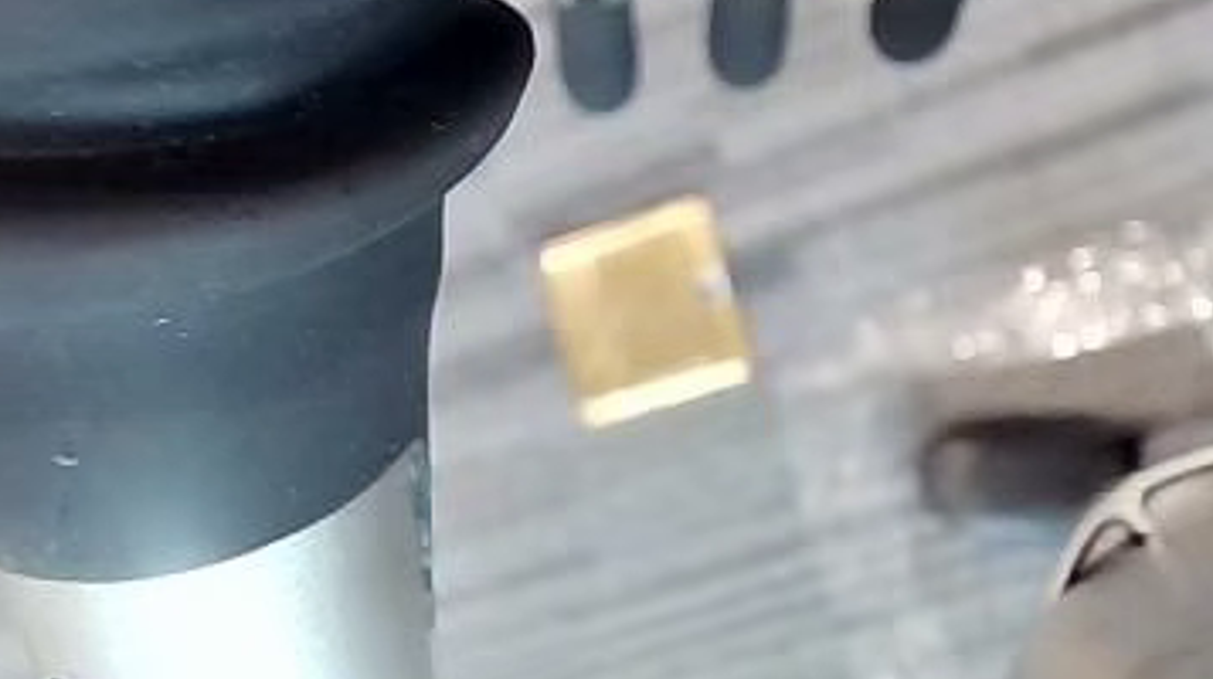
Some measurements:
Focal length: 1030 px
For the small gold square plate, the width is 11.6 centimetres.
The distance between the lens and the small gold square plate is 62.2 centimetres.
